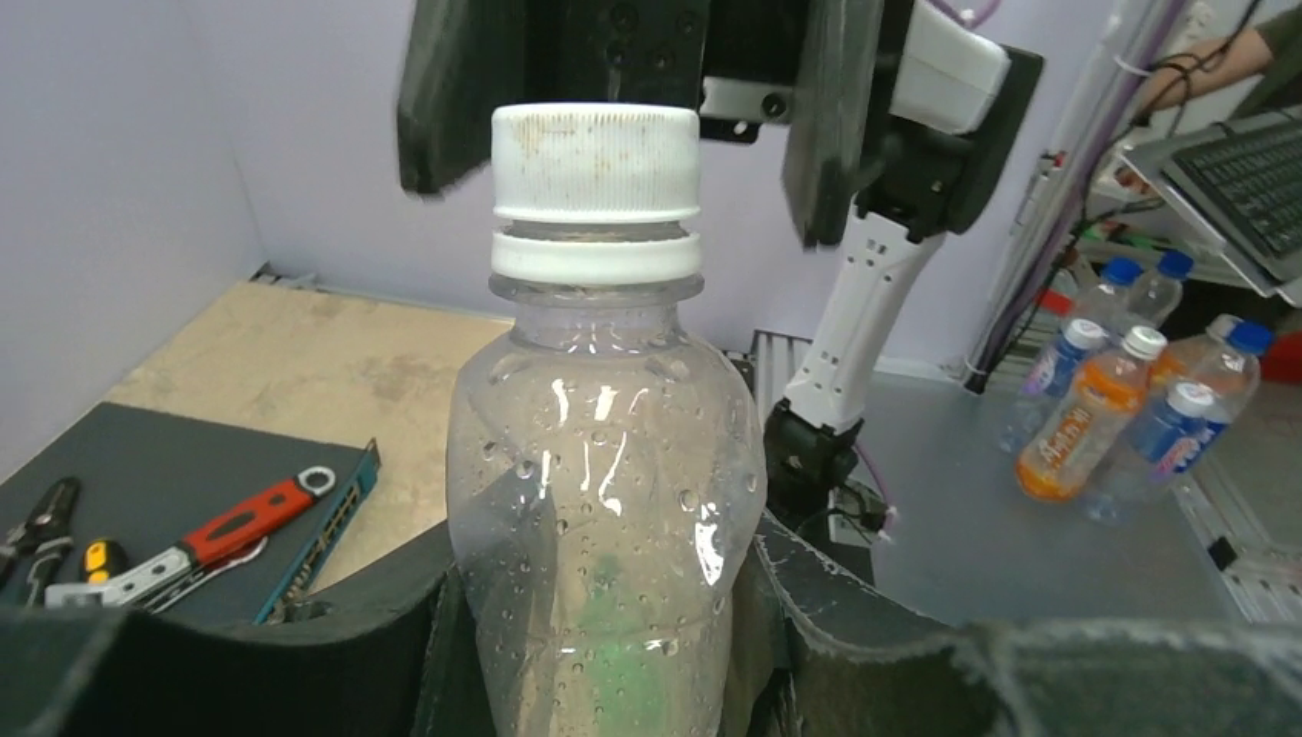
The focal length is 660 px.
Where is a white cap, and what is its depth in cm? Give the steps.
Position in the image: (594, 160)
Edge pixels: (496, 194), (697, 194)
Span in the image = 697 - 496 = 201 px
Physical span ~ 2.8 cm
Distance from the camera = focal length * physical span / span in the image = 660 * 2.8 / 201 = 9.2 cm
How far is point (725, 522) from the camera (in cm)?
9.5
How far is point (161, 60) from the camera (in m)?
0.738
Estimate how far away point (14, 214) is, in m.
0.611
